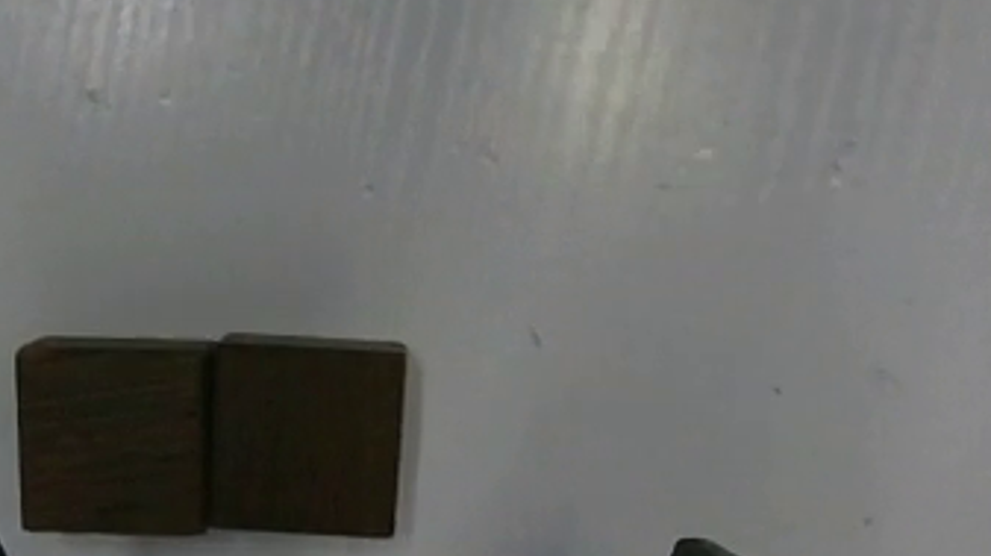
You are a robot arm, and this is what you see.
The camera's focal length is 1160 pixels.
Say the depth of the dark brown double block located at (210, 433). (in centimetres) 18.1
open gripper how much for the dark brown double block located at (210, 433) (centimetres)? 2.8
Please tell me how long the dark brown double block located at (210, 433) is. (in centimetres) 6.0
